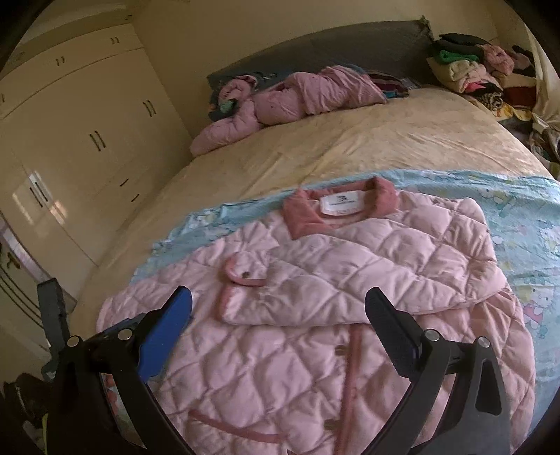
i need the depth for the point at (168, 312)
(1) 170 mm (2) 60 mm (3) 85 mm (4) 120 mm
(3) 85 mm
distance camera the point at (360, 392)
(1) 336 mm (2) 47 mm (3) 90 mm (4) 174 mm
(4) 174 mm
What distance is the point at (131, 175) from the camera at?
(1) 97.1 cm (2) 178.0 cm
(2) 178.0 cm
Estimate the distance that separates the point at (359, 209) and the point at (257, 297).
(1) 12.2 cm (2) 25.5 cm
(2) 25.5 cm
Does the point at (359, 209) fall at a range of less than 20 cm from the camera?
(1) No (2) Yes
(1) No
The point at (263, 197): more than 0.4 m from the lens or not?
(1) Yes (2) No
(1) Yes
